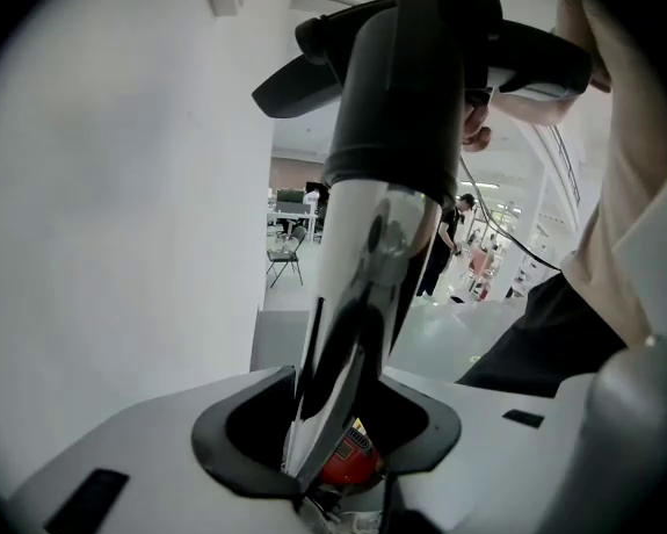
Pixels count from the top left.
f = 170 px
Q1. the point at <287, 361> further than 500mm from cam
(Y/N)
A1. Y

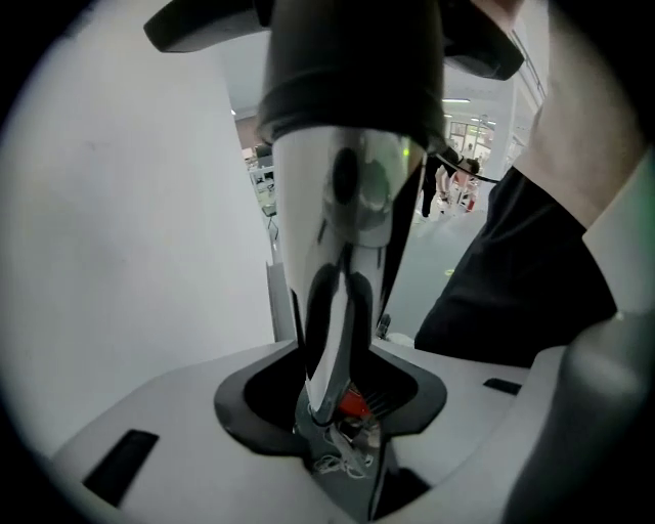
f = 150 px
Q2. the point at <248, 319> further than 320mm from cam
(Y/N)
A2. Y

